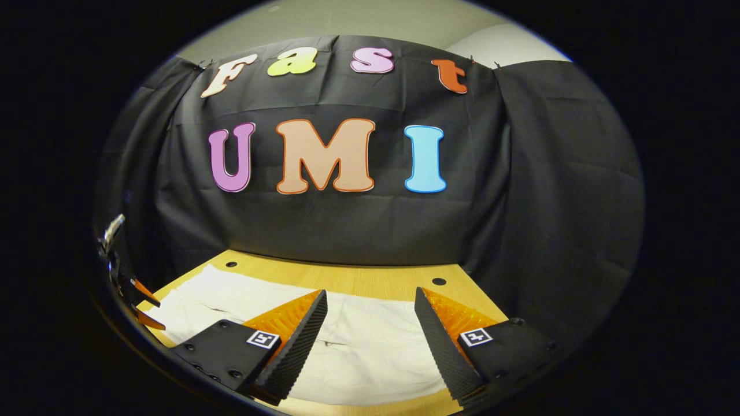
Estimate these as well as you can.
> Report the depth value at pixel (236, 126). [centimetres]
Looks like 53.5 cm.
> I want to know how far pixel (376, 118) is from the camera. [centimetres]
Pixel (376, 118) sits about 62.7 cm away.
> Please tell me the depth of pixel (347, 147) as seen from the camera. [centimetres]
It's 62.9 cm away.
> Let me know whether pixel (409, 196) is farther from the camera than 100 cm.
no
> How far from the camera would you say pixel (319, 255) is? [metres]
Somewhere near 0.723 m.
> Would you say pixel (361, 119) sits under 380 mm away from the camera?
no
